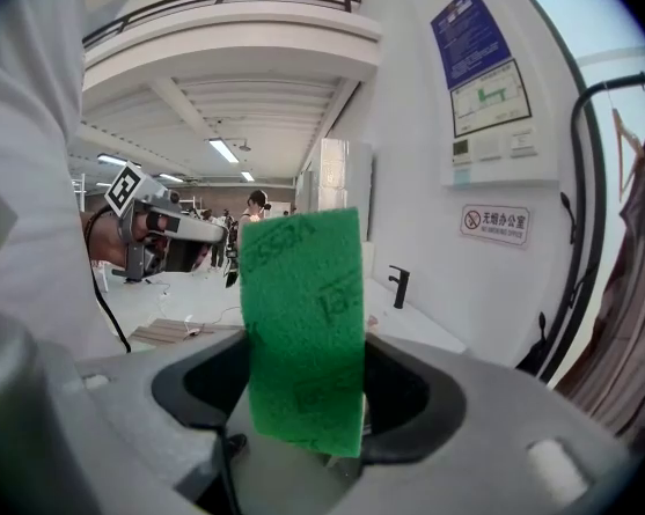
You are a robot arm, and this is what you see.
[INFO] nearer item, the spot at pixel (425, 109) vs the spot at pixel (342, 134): The spot at pixel (425, 109)
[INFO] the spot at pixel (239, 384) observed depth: 0.08 m
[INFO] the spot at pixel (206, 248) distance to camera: 0.23 m
